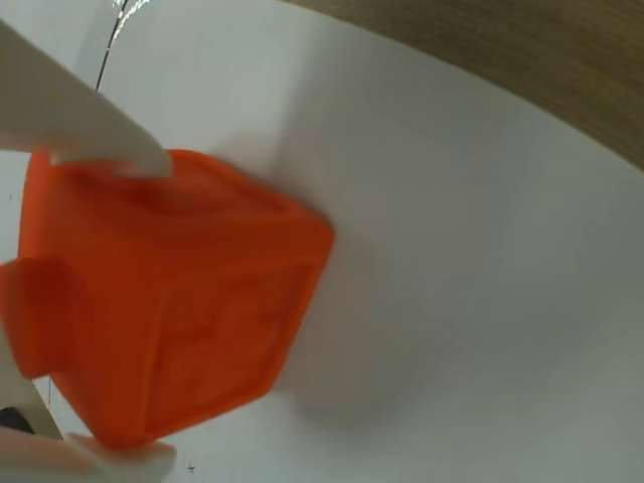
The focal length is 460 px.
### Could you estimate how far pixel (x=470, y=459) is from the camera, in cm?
11.2 cm.

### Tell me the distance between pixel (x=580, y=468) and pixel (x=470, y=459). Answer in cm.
3.4 cm.

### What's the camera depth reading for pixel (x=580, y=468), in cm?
9.2 cm.

